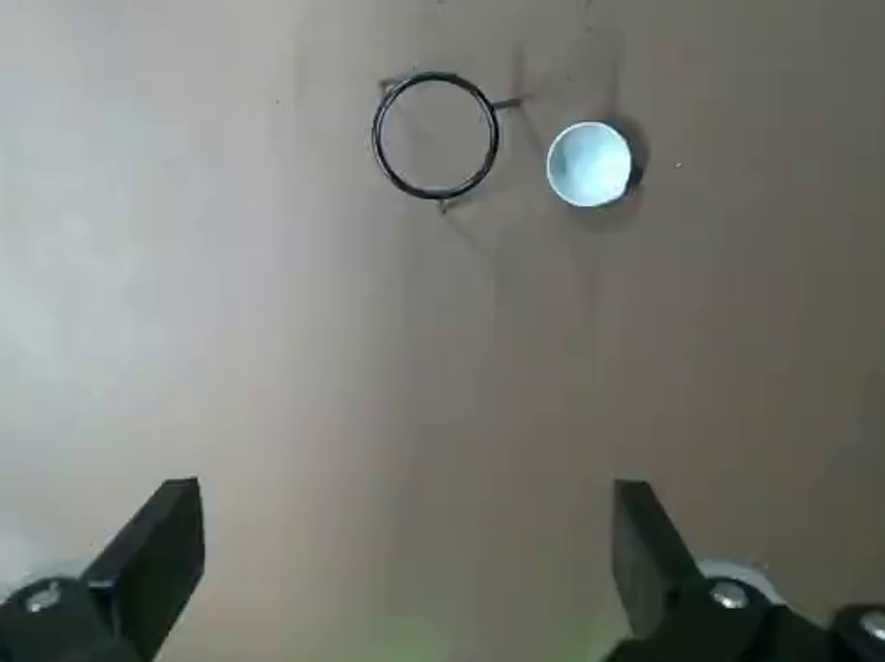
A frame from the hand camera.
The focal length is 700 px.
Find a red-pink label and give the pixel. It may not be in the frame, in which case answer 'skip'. skip
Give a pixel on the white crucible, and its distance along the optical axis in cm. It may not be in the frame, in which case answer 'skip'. (591, 162), 56.3 cm
